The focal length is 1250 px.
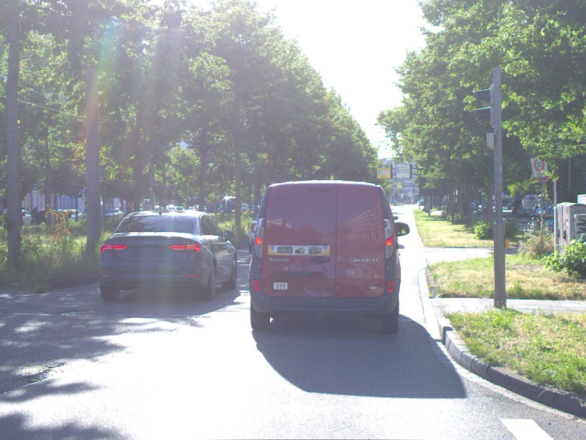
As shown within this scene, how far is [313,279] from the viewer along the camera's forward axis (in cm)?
1375

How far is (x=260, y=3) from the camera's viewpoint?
170ft

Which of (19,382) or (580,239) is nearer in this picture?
(19,382)

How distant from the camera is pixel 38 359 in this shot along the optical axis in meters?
12.0

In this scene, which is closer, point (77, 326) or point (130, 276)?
point (77, 326)

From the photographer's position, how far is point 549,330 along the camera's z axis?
1401cm

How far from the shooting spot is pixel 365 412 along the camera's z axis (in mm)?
9291

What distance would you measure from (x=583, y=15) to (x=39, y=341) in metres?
12.3

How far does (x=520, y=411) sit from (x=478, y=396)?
69 cm

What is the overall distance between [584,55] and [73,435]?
17.7 m

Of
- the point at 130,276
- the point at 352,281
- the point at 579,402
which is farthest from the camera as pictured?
the point at 130,276

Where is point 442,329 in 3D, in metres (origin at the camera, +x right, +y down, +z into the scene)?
(1.83, 1.33, 15.32)

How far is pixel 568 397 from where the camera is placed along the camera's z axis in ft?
31.9

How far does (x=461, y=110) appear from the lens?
49324 mm

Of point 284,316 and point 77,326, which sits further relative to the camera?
point 77,326

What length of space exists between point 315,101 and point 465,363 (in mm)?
52102

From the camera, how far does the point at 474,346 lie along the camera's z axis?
12678 mm

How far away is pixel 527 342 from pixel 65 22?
1398cm

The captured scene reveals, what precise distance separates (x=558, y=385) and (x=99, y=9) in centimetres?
1426

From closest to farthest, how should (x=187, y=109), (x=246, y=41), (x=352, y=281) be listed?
(x=352, y=281)
(x=187, y=109)
(x=246, y=41)

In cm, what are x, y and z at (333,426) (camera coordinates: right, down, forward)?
(28, 143, 874)

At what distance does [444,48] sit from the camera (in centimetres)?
6174

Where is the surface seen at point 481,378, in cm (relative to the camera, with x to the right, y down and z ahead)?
(173, 144, 1145)
